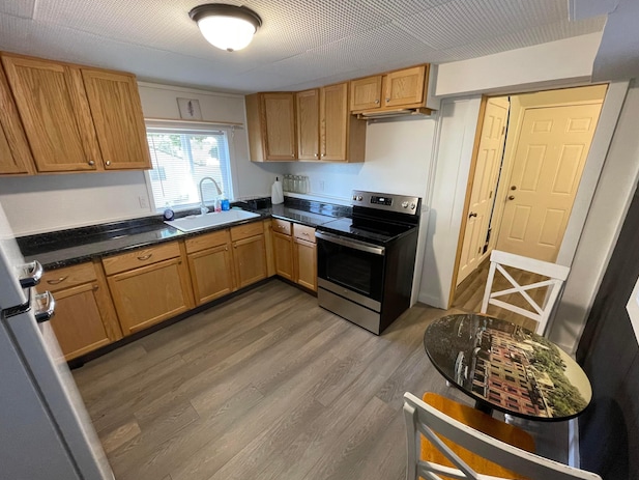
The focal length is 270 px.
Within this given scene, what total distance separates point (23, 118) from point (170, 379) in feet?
6.59

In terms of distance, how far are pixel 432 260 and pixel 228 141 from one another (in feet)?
8.72

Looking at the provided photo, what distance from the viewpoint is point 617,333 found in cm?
125

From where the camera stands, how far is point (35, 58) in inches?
70.3

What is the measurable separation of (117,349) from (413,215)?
281 cm

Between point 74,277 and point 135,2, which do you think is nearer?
point 135,2

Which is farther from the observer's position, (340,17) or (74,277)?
(74,277)

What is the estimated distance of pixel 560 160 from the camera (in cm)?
331

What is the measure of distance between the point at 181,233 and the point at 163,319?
799 millimetres

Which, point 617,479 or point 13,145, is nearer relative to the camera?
point 617,479

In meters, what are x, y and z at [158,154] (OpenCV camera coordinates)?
(-1.62, -0.85, 2.75)

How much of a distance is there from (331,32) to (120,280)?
2294mm

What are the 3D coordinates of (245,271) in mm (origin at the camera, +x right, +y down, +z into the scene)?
(-824, 352, 3041)

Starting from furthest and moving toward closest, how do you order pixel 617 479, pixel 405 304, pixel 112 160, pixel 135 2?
1. pixel 405 304
2. pixel 112 160
3. pixel 135 2
4. pixel 617 479

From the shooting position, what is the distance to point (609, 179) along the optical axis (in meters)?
1.67

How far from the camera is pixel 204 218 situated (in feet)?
10.0

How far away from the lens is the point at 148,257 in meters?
2.26

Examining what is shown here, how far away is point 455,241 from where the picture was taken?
2.51 metres

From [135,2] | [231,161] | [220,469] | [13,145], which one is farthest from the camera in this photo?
[231,161]

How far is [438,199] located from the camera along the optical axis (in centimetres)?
253

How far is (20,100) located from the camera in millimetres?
1767

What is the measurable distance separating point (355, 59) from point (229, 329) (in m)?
2.45

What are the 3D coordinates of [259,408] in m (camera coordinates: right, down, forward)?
(-0.39, 1.09, 1.74)
